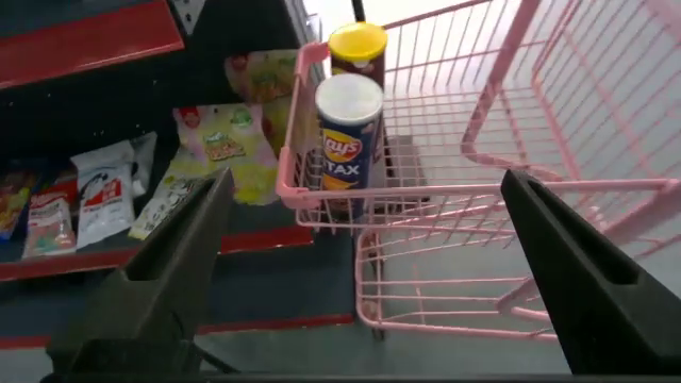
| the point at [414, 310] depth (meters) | 0.996 |
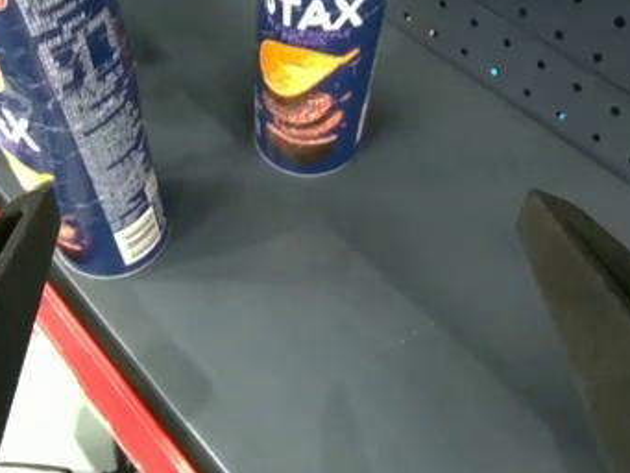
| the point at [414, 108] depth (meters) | 0.387 |
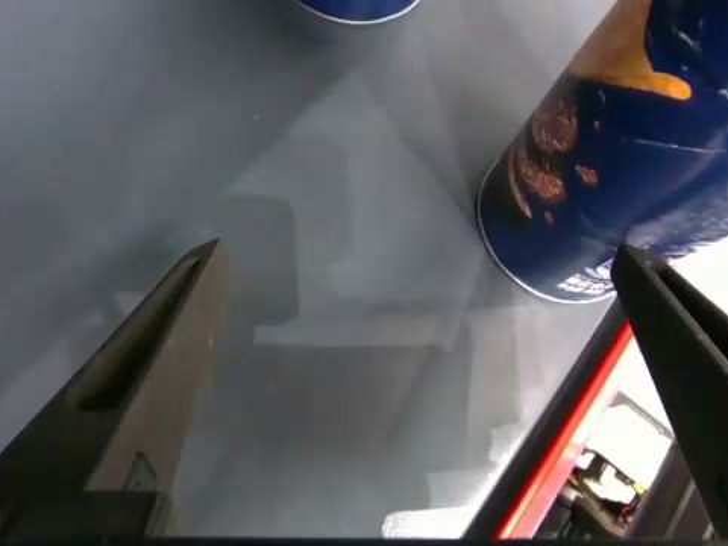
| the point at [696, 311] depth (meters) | 0.100 |
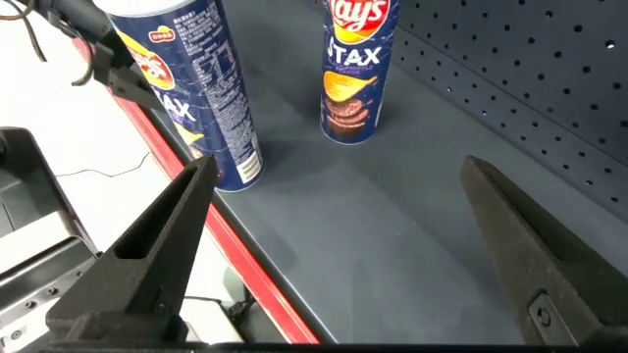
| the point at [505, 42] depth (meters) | 0.302 |
